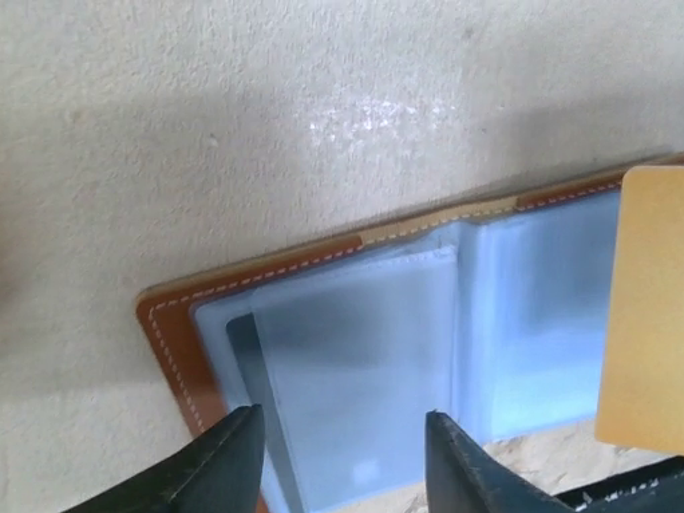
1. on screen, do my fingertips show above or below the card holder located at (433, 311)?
In the shot, the fingertips are below the card holder located at (433, 311).
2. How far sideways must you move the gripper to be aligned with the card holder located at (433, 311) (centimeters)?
That's 2.5 centimeters to the right.
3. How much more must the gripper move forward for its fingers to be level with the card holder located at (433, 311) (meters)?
0.031 meters.
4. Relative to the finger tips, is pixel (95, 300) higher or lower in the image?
Pixel (95, 300) is higher in the image.
